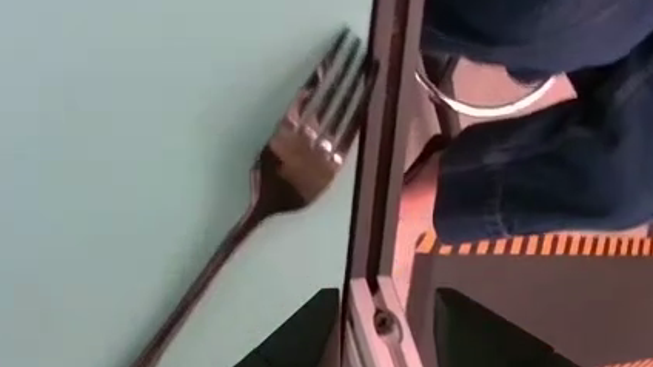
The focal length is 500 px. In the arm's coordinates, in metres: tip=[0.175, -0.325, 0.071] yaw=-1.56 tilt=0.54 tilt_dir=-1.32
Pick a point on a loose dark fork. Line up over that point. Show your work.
Loose dark fork: at (288, 170)
Spot straight below the gripper: (256, 233)
Offset right in the image ≈ 0.010 m
Offset up in the image ≈ 0.022 m
Image right, in the arm's axes = (cos(yaw), sin(yaw)) = (cos(-1.56), sin(-1.56)) = (0.011, -1.000)
Image up, in the arm's axes = (-sin(yaw), cos(yaw)) = (1.000, 0.011)
Move = offset right * image right + offset up * image up = 0.010 * (0.011, -1.000) + 0.022 * (1.000, 0.011) = (0.022, -0.010) m
Goal = tip + move = (0.175, -0.325) + (0.022, -0.010) = (0.197, -0.335) m
Distance to move = sqrt(0.022^2 + (-0.010)^2) = 0.024 m
Lined up already (within 0.02 m)? 0.024 >= 0.02, so no
